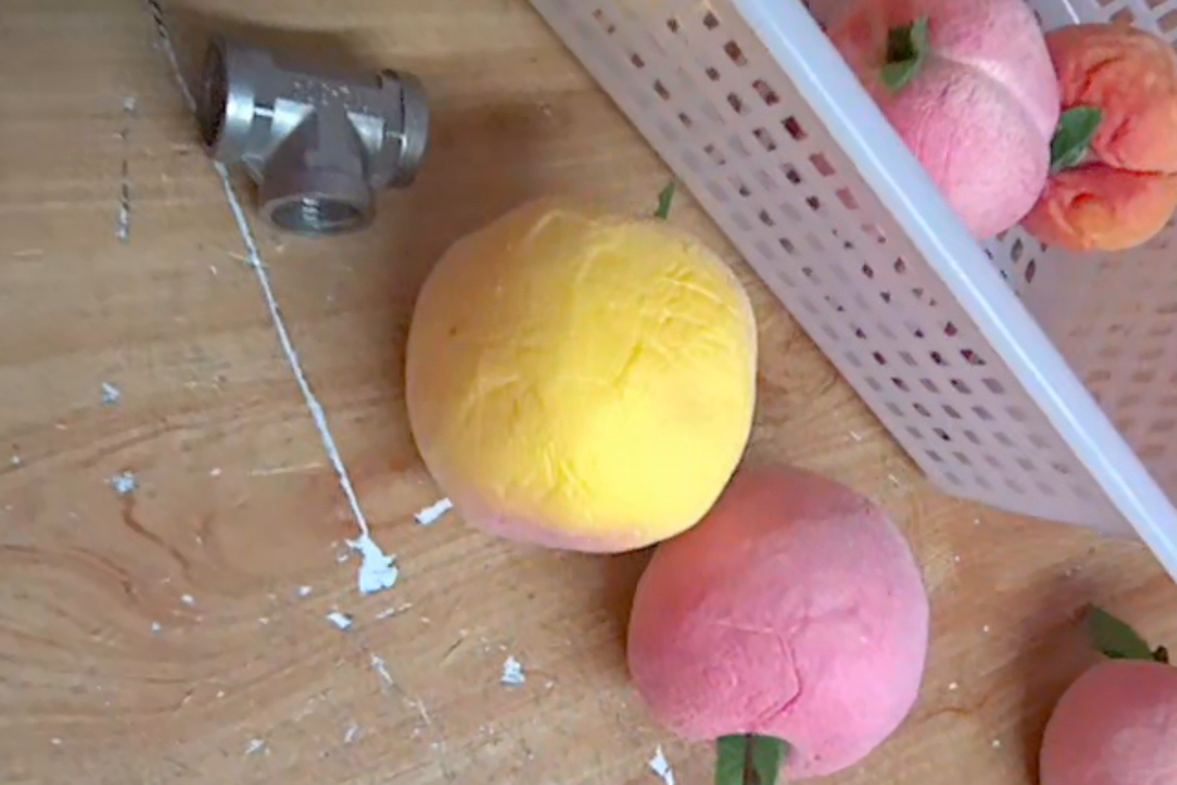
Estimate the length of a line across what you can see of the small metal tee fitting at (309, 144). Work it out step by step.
Real size ≈ 4.8 cm
Opposite edges: (198, 124), (419, 165)
Apparent size = sqrt((419 - 198)^2 + (165 - 124)^2) = 225 px
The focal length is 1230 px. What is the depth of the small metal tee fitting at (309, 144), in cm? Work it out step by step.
Depth = focal length * real size / apparent size = 1230 * 4.8 / 225 = 26.2 cm
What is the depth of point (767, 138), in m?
0.30
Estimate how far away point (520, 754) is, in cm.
31.3
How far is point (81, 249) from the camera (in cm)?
26.3
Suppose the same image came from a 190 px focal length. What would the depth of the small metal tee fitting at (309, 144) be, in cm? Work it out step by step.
Depth = focal length * real size / apparent size = 190 * 4.8 / 225 = 4.1 cm
